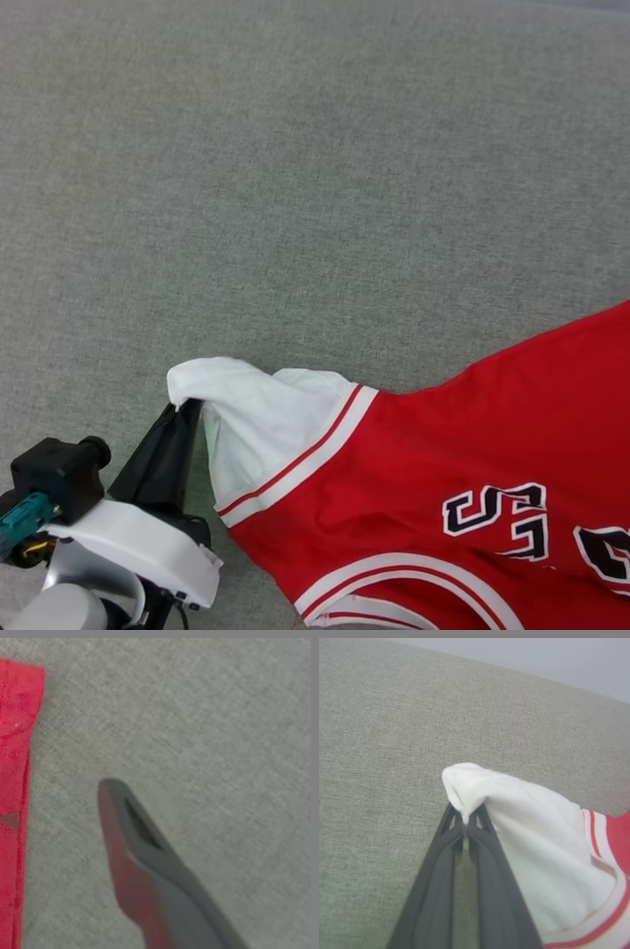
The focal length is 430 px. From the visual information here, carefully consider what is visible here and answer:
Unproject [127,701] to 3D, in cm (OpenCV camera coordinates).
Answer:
(-1.0, -3.5, 16.6)

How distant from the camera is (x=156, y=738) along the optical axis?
6.80 inches

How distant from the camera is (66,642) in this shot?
15.4cm

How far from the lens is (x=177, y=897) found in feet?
0.27

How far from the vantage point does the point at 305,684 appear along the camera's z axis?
0.661ft

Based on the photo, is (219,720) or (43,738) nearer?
(43,738)

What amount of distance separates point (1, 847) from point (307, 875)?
0.426 feet

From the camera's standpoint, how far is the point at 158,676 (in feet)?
0.56

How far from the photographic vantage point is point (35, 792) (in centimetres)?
15.3

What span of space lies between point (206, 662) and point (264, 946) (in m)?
0.12

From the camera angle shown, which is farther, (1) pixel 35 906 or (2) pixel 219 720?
(2) pixel 219 720

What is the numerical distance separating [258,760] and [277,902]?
2.36 inches

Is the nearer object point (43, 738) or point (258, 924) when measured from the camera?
point (43, 738)

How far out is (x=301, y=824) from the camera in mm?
205

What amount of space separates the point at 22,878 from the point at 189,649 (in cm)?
10.9

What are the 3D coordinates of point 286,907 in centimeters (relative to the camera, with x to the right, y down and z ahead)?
(5.1, 4.7, 20.6)

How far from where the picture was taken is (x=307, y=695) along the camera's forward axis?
0.664 ft

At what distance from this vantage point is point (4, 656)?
0.14 metres

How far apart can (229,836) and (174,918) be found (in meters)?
0.12

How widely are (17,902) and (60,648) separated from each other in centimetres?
9.6

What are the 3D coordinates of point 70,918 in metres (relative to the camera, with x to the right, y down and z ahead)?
(-0.032, 0.048, 0.165)
